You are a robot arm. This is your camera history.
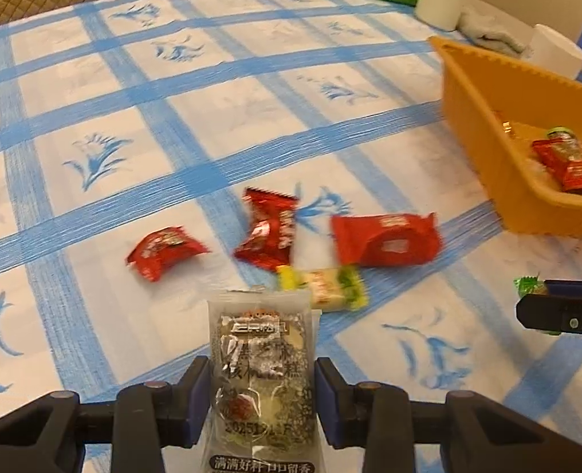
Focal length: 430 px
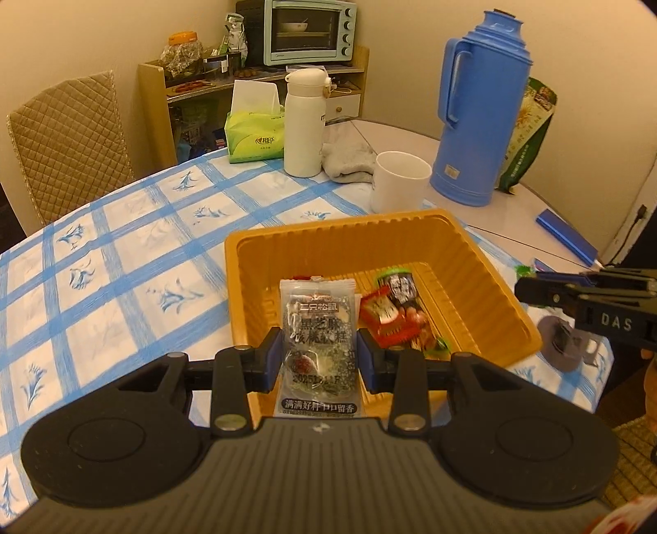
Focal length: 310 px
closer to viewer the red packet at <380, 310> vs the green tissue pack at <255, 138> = red packet
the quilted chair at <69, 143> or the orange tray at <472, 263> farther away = quilted chair
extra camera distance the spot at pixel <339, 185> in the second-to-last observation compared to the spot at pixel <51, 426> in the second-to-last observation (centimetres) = 23.1
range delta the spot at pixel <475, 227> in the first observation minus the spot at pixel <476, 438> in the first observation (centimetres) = 23.1
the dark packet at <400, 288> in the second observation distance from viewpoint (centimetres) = 33.6
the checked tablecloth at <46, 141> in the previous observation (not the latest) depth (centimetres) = 28.3
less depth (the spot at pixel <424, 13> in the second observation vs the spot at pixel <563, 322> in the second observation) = spot at pixel <563, 322> in the second observation
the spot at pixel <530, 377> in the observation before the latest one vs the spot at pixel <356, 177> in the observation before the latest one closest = spot at pixel <530, 377> in the observation before the latest one
